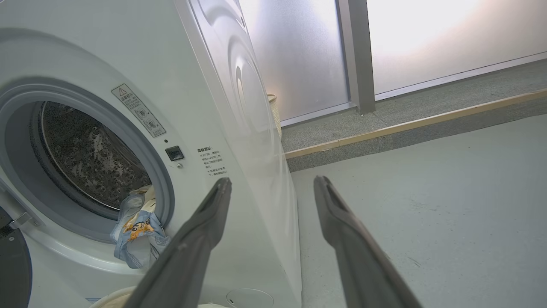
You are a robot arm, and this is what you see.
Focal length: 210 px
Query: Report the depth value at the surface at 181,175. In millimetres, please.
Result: 347 mm
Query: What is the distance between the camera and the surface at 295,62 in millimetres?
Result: 1118 mm
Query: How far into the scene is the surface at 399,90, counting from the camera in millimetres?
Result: 1153 mm
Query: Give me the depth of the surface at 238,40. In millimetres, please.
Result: 448 mm
